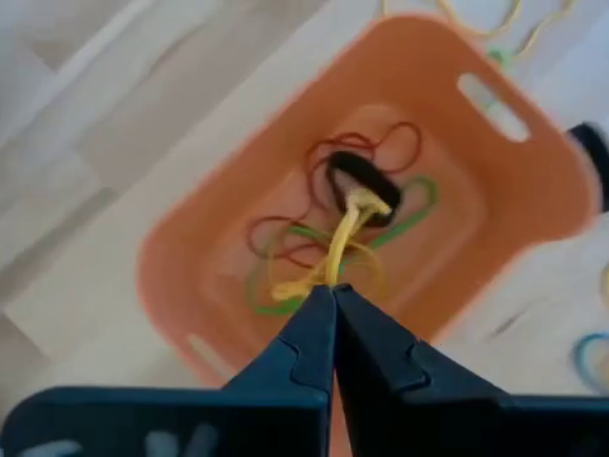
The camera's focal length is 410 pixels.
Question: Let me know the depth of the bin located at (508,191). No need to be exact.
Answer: 10 in or so.

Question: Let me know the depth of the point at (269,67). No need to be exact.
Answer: 11 in or so.

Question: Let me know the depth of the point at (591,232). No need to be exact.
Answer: 11 in or so.

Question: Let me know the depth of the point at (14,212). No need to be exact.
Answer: 10 in or so.

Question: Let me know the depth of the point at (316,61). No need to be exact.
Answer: 11 in or so.

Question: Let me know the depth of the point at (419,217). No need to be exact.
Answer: 11 in or so.

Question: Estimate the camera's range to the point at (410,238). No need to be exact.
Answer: 11 in or so.

